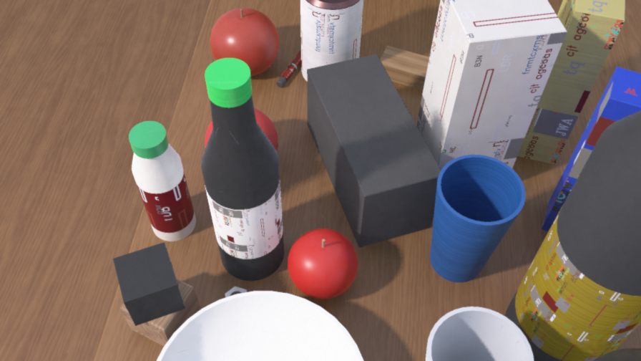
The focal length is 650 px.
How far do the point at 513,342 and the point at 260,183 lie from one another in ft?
0.709

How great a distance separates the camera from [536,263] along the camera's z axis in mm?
492

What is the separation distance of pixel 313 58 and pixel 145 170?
25.1 cm

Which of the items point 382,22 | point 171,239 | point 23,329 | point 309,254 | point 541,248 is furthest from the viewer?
point 23,329

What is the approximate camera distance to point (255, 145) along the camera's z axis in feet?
1.547

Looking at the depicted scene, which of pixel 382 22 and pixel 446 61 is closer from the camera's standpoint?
pixel 446 61

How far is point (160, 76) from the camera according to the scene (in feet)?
5.988

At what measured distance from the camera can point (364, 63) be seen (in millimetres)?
650

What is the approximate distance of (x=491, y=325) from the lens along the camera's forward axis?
18.49 inches

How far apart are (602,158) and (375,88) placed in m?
0.282

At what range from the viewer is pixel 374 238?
61.3cm

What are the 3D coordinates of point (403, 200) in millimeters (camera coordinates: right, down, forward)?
(74, 18, 577)

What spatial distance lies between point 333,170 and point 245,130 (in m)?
0.199

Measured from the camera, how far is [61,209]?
1.549 m

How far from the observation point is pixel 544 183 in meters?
0.668

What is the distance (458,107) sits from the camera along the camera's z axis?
1.805 feet

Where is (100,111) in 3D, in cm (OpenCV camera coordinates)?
(-59.1, -18.5, 174.2)

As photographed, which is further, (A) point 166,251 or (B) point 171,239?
(B) point 171,239

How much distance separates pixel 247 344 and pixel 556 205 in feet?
1.007

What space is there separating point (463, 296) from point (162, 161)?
0.292 metres

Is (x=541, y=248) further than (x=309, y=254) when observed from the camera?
No

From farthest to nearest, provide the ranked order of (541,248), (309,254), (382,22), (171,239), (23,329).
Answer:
1. (23,329)
2. (382,22)
3. (171,239)
4. (309,254)
5. (541,248)

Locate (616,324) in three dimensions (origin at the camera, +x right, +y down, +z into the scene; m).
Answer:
(0.207, 0.101, 0.453)
